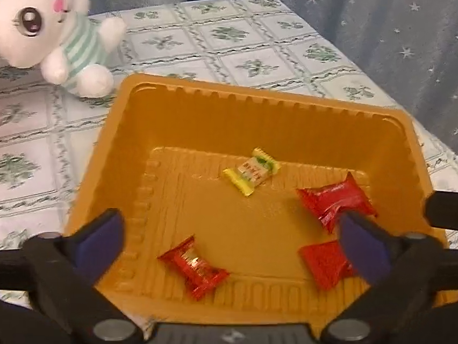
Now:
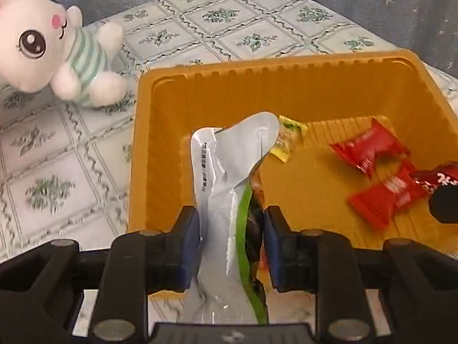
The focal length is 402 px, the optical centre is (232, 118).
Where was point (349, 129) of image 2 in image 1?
[322, 178]
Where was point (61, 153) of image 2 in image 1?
[35, 134]
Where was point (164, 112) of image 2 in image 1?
[139, 118]
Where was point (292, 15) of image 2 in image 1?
[300, 49]
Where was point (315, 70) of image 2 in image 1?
[301, 111]
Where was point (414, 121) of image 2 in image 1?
[391, 184]
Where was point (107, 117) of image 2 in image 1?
[89, 109]
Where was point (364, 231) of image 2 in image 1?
[309, 285]
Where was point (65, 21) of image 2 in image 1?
[68, 6]
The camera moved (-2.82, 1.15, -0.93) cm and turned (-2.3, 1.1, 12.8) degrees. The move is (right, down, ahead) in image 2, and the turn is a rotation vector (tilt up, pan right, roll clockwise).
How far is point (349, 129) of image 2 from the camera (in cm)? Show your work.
Match in image 1: (322, 178)
Lens distortion: small
With the camera's turn undone = (322, 178) rotated by (2.3, -1.1, -12.8) degrees = (323, 141)
Disparity in x = 323 - 349 = -26 px
Pixels from centre = 323 - 232 = 91 px
Depth = (focal length × move right - pixels from centre × move ahead) / disparity = (402 × (-2.82) - 91 × (-0.93)) / (-26) = (-1133.64 - (-84.63)) / (-26) = -1049.01 / (-26) = 40.3 cm
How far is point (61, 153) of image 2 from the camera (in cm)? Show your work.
Match in image 1: (35, 134)
Lens distortion: too large to triangulate
Depth by eye ≈ 38.9 cm
